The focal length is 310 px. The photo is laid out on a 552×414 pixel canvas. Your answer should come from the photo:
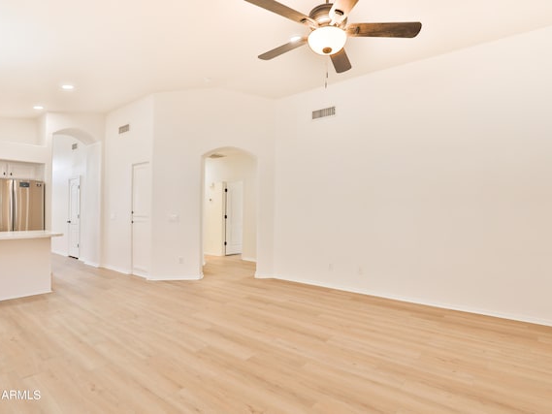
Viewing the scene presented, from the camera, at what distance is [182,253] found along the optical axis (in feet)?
18.7

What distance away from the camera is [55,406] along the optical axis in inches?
80.8

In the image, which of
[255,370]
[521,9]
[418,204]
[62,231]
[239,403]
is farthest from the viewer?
[62,231]

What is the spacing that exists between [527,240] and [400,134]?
6.88 ft

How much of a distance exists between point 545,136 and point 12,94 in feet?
27.4

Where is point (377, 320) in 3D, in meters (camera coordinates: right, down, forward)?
(1.22, 1.36, 3.65)

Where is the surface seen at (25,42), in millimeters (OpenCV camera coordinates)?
(-3131, -2065, 3910)

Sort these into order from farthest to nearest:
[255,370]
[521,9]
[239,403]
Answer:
[521,9], [255,370], [239,403]

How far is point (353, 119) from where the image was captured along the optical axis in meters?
5.01

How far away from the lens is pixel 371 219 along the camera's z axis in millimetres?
4802

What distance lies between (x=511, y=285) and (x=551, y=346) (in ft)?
2.87

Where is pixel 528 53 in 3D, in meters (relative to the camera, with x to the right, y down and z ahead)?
(3.03, -1.84, 3.64)

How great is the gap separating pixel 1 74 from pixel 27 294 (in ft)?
11.2

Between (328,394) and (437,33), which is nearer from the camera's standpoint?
(328,394)

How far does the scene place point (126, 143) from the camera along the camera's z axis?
635 cm

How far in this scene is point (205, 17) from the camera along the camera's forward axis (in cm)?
338

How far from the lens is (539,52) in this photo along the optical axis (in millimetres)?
3575

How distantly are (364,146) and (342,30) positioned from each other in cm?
248

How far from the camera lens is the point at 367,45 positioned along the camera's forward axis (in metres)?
3.96

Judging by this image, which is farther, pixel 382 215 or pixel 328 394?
pixel 382 215

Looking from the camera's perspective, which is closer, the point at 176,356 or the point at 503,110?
the point at 176,356

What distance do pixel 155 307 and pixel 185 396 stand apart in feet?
7.04

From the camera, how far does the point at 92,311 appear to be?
3.93 m
